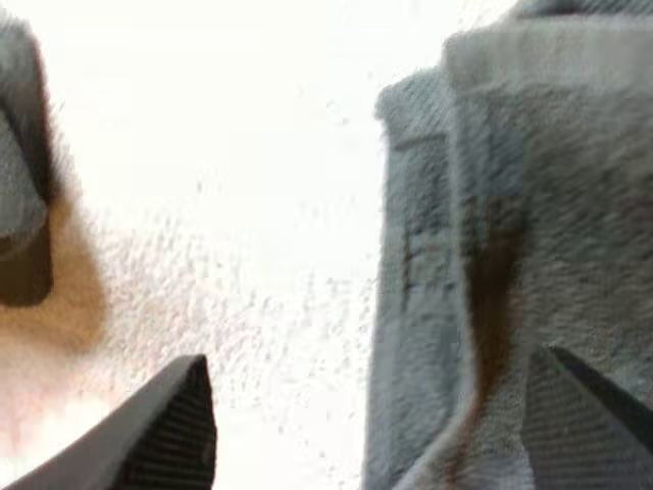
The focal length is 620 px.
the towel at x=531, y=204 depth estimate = 180 millimetres.
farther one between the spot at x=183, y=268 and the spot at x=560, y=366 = The spot at x=183, y=268.
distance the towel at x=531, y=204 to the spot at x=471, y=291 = 32 millimetres.
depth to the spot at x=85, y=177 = 313 millimetres.
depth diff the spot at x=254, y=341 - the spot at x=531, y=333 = 75 millimetres.
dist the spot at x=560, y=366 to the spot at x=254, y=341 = 175 millimetres.
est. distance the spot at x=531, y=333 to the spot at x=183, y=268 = 159 millimetres.
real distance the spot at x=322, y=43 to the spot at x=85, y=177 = 155 millimetres.
